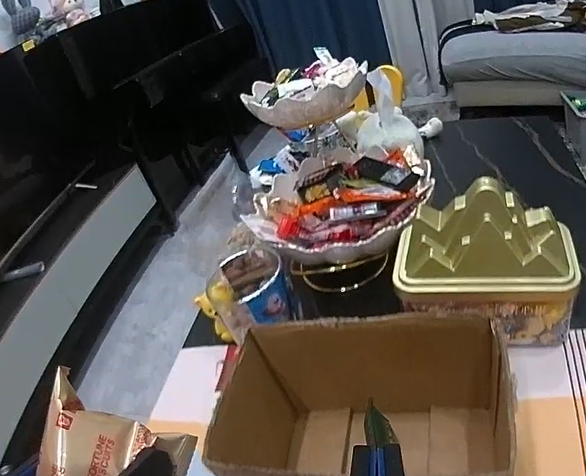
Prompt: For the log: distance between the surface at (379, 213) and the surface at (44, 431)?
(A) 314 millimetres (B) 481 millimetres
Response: B

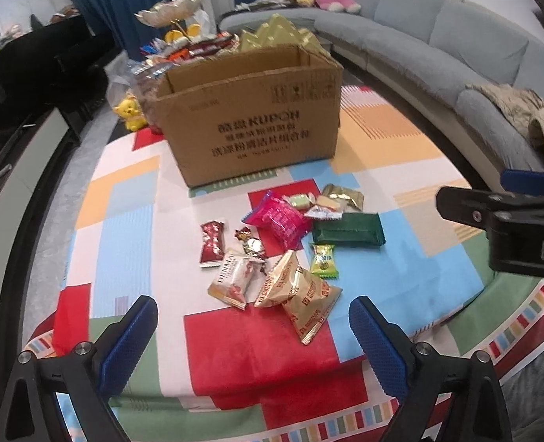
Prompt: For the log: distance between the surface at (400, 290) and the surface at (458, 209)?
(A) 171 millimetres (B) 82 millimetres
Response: A

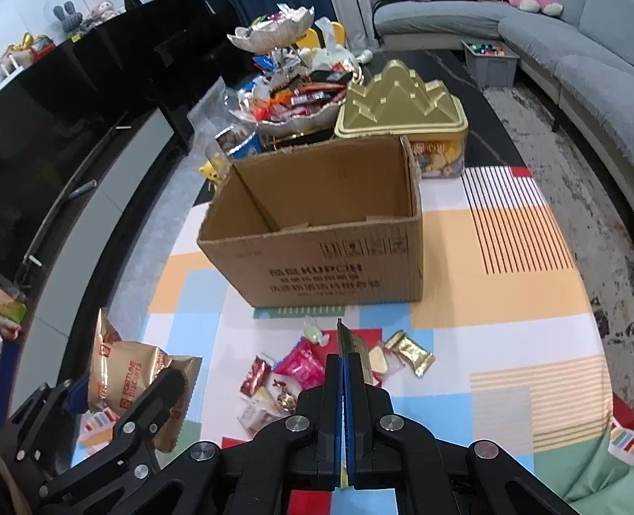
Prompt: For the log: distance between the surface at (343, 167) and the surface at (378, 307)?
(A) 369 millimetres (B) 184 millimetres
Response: B

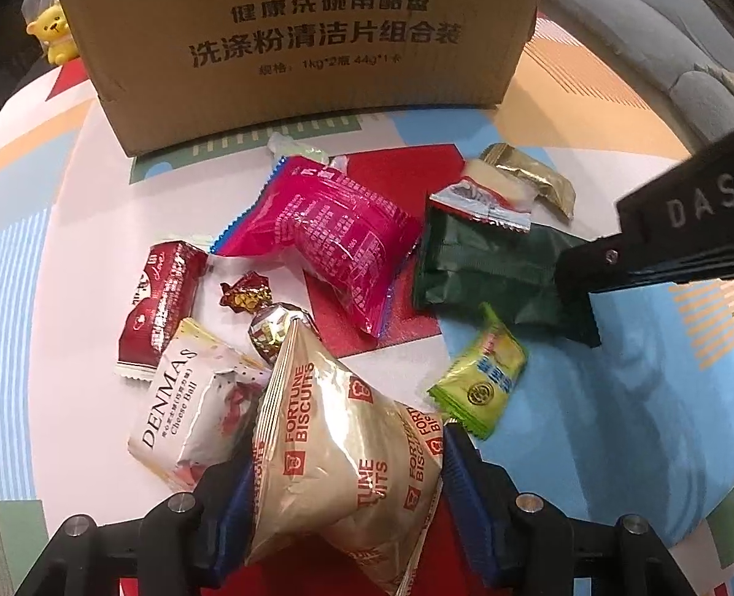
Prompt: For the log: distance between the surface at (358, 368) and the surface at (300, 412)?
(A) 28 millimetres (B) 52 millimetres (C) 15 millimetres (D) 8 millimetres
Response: B

